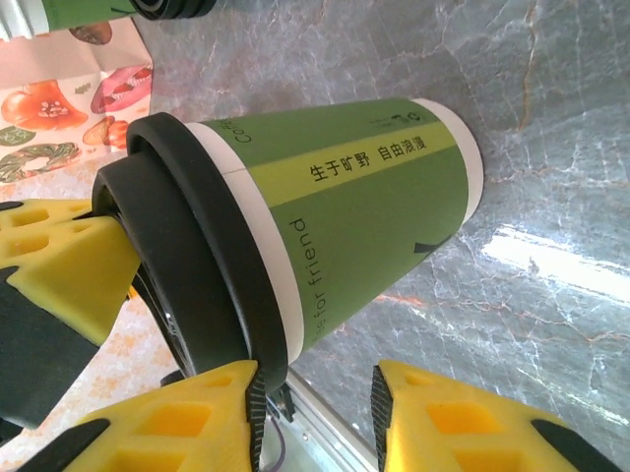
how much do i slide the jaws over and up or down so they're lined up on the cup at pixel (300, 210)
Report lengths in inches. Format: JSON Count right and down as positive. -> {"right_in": -0.2, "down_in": -1.4}
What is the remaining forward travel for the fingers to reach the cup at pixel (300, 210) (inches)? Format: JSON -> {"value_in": 0.7}
